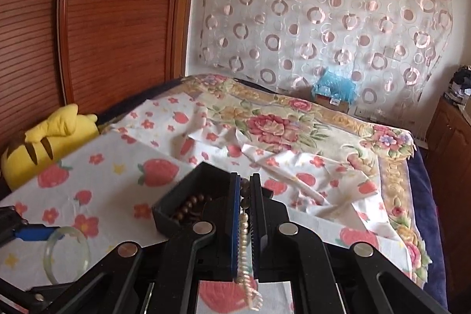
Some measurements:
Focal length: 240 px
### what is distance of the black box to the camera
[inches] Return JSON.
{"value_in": 15.1}

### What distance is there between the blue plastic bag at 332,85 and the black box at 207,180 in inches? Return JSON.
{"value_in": 71.5}

